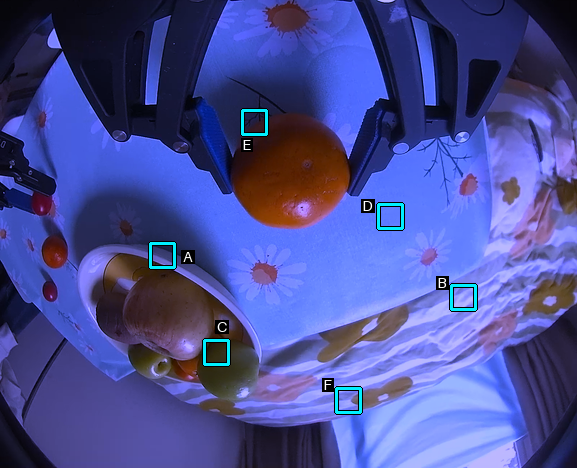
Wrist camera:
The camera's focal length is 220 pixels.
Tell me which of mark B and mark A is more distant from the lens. Mark B is the more distant one.
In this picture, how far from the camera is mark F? About 71.0 centimetres.
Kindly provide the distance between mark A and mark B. Close to 67.8 centimetres.
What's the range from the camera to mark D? 15.2 centimetres.
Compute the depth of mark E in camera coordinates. The depth is 11.9 centimetres.
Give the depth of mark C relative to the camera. Its depth is about 14.5 centimetres.
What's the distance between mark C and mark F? It's about 82.5 centimetres.
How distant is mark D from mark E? My estimate is 11.5 centimetres.
